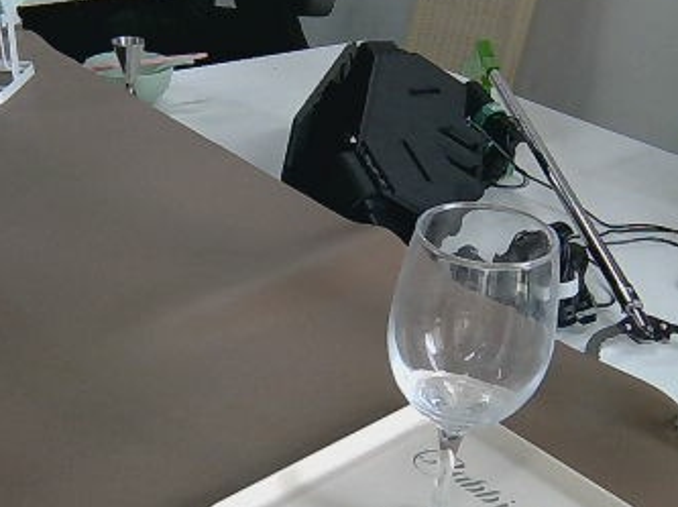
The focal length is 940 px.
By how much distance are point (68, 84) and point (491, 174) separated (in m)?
0.550

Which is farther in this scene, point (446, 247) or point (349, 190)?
point (349, 190)

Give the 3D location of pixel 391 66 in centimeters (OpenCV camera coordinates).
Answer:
(5.7, -20.4, 105.3)

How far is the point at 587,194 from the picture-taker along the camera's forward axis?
1247 mm

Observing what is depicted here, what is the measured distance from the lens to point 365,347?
69.8 centimetres

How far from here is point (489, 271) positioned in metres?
0.397

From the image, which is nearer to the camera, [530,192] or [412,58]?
[412,58]

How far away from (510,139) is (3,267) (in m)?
0.677

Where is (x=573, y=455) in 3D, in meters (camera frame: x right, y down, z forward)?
(0.148, 0.128, 0.596)

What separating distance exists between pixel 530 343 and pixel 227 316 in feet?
1.158

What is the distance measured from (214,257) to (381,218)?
0.198 m

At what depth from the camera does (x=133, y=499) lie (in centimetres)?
53.4

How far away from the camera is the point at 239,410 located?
618 mm

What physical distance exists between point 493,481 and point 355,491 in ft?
0.281

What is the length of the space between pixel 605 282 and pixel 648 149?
1.605 feet

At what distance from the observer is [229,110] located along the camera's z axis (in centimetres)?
143.8

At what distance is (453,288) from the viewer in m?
0.406

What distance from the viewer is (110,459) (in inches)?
22.21

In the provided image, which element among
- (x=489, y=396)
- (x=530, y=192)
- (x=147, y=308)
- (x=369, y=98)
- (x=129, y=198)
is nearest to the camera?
(x=489, y=396)

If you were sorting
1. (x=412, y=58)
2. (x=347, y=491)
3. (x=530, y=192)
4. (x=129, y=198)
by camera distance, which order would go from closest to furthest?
(x=347, y=491), (x=129, y=198), (x=412, y=58), (x=530, y=192)

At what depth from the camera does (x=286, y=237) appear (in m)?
0.851

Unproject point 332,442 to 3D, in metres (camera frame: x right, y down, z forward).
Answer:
(-0.004, 0.121, 0.595)

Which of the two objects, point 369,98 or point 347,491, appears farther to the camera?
point 369,98
